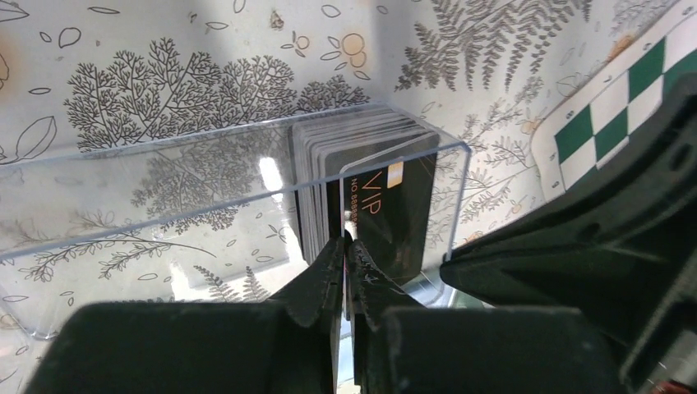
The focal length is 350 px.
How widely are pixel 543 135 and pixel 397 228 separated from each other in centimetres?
16.0

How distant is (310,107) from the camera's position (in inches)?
6.72

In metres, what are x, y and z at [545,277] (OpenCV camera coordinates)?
(0.078, 0.031, 0.141)

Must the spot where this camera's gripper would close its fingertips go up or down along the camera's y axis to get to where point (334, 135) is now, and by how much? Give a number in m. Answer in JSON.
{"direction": "up", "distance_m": 0.048}

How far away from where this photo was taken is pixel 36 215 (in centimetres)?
14.3

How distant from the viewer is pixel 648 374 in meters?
0.112

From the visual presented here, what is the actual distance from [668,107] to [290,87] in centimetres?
13.9

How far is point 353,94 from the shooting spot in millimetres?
177

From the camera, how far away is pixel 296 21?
0.149 metres

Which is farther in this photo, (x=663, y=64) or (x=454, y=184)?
(x=663, y=64)

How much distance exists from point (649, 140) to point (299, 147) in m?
0.130

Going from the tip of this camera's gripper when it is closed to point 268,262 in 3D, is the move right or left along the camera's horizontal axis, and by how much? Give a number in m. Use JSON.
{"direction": "left", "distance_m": 0.046}

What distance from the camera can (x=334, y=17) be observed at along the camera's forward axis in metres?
0.154

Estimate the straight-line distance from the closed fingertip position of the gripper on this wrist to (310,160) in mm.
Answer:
39

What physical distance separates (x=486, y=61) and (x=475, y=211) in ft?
0.372

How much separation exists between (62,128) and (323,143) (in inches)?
3.90

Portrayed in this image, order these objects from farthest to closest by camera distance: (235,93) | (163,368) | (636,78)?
(636,78) → (235,93) → (163,368)

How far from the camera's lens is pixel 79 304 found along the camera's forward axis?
171 mm

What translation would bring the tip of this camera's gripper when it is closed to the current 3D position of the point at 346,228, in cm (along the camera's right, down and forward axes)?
(0.1, -0.7, 0.4)

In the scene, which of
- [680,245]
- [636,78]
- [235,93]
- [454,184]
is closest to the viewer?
[680,245]

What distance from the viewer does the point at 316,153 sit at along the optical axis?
0.145m

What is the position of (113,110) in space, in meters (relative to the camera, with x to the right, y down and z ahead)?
(-0.092, -0.035, 0.136)

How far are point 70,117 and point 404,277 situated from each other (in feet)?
0.545

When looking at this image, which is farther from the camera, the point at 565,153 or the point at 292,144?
the point at 565,153

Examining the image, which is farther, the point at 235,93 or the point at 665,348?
the point at 235,93

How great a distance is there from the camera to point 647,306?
0.113m

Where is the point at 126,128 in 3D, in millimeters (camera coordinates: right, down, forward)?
(-90, -29, 142)
